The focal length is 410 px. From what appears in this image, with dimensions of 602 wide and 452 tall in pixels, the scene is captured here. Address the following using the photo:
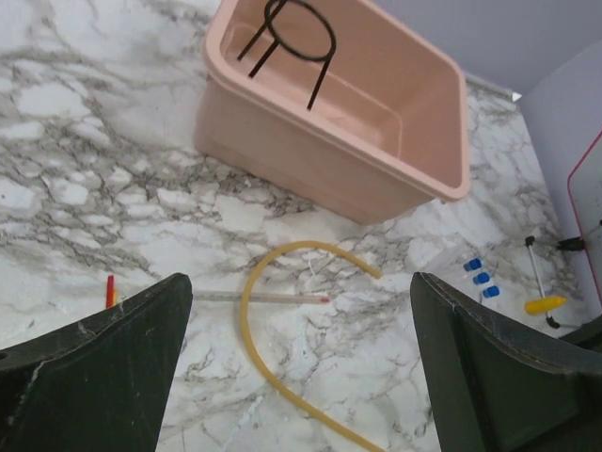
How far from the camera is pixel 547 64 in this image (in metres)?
0.83

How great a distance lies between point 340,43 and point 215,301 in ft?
1.12

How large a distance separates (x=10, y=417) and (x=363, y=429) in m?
0.42

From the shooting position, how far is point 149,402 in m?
0.11

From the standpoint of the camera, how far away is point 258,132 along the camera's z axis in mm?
386

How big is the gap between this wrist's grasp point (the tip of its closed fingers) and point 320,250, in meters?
0.33

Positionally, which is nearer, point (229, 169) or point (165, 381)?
point (165, 381)

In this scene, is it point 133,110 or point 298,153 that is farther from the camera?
point 133,110

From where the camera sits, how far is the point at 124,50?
0.46 meters

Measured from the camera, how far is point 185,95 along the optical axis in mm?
473

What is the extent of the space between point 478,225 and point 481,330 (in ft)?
2.00

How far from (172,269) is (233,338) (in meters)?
0.09

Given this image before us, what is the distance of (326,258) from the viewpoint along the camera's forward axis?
0.48 metres

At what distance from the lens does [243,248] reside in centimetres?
43.5

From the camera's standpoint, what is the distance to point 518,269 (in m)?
0.65

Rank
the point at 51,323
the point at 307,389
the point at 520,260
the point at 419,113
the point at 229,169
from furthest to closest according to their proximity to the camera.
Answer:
the point at 520,260 > the point at 419,113 > the point at 229,169 > the point at 307,389 > the point at 51,323

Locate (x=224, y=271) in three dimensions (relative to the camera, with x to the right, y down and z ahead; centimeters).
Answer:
(-7.7, 4.6, 41.5)

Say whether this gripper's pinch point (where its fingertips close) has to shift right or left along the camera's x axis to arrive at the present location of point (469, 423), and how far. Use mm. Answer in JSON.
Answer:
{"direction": "right", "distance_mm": 39}

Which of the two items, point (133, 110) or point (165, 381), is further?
point (133, 110)

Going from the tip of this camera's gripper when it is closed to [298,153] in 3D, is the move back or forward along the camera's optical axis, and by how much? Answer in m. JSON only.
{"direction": "forward", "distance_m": 0.255}

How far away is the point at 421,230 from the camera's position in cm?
57.6

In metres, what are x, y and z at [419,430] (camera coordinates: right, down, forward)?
(0.134, 0.232, 0.450)

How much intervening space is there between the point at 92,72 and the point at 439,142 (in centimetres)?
38.8

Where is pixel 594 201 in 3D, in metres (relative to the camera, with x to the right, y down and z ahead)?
(0.502, -0.043, 0.664)

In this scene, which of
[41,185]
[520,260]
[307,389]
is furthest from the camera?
[520,260]

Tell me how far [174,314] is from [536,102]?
98.4 centimetres

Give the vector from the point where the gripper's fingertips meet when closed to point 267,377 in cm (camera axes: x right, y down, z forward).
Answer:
(-3.3, 12.5, 24.2)
